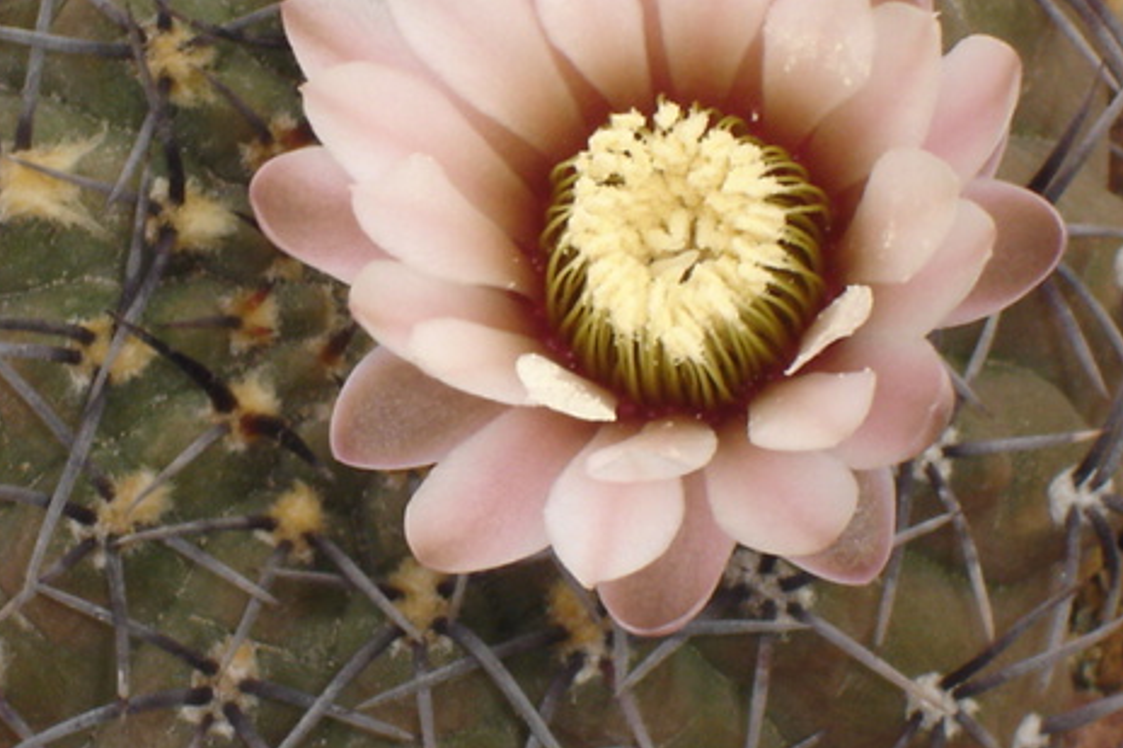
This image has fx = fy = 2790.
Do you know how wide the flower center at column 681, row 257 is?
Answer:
0.018m
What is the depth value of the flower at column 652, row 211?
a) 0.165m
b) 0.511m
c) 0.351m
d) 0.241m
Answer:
a) 0.165m
